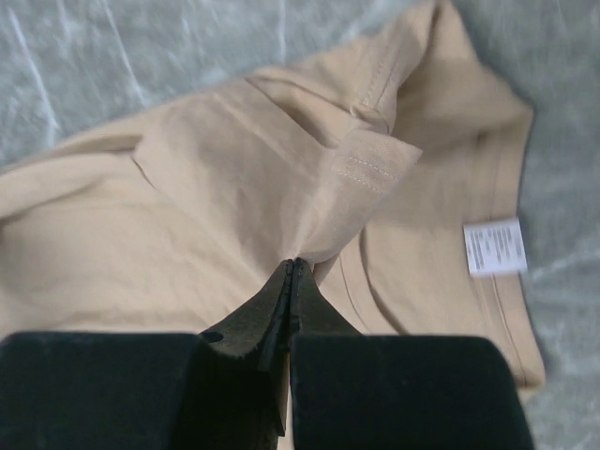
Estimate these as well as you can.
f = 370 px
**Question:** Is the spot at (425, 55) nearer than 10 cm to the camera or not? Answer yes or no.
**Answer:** no

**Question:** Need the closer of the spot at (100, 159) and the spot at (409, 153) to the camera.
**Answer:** spot at (409, 153)

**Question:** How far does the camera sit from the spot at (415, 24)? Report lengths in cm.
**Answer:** 19.5

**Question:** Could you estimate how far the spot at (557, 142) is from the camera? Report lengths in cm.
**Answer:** 19.4

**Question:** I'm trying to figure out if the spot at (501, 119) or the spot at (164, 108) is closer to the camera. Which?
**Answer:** spot at (501, 119)

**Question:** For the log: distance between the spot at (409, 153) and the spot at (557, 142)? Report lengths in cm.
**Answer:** 8.5

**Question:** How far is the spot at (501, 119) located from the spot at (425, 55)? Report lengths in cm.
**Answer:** 5.4

